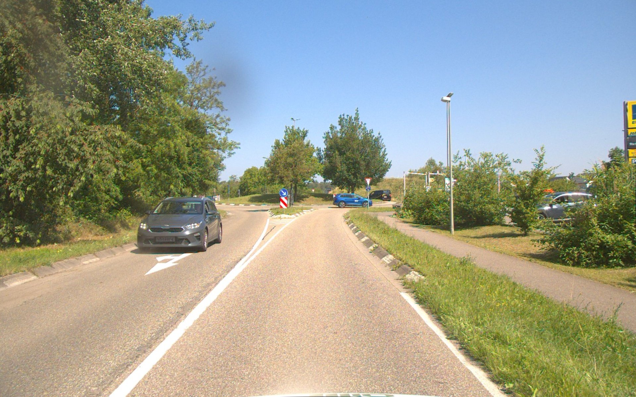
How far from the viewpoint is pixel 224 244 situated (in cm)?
1701

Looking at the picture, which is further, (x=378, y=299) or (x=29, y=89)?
(x=29, y=89)

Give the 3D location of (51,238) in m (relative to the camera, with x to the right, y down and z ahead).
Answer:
(-9.04, 1.35, 17.79)

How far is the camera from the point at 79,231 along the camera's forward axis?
19862 millimetres

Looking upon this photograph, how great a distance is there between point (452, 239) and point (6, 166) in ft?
50.3

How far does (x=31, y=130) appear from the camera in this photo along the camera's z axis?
15.7 meters

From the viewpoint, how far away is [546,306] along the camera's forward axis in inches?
294

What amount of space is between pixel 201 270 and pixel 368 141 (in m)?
60.1

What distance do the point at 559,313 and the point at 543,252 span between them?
1118 cm

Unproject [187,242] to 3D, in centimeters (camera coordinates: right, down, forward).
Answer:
(-371, 123, 1462)

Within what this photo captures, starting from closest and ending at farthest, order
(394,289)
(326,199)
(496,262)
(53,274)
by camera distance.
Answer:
(394,289)
(53,274)
(496,262)
(326,199)

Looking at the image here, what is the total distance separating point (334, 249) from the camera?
15425mm

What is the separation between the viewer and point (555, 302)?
25.7 ft

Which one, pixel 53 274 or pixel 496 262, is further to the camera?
pixel 496 262

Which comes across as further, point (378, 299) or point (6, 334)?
point (378, 299)

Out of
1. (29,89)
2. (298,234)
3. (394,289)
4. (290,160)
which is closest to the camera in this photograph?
(394,289)

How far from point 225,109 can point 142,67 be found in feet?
86.8

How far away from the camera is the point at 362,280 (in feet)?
31.3

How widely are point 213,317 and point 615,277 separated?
9.14 m

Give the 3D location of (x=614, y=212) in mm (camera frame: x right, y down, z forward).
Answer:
(7503, 434, 13776)

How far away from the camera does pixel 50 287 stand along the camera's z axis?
881 cm

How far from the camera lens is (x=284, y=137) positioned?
68.0m

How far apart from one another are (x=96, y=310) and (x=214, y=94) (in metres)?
42.5
